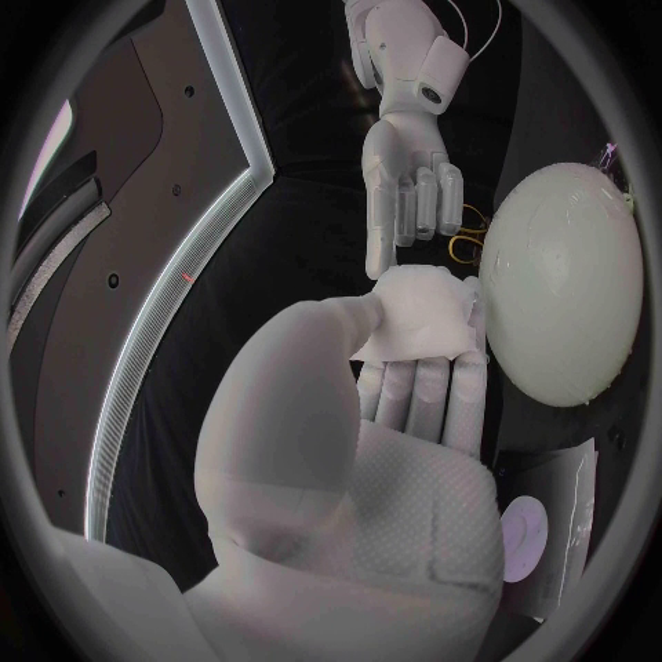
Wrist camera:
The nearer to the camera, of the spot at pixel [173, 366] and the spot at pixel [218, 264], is the spot at pixel [173, 366].
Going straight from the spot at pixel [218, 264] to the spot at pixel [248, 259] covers 31.0 centimetres.
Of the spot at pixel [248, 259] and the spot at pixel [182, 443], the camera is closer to the spot at pixel [182, 443].
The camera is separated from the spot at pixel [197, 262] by 115.0 centimetres.
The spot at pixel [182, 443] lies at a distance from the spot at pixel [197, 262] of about 100.6 centimetres.
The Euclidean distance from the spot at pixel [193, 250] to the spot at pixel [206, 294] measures 31.1 centimetres.
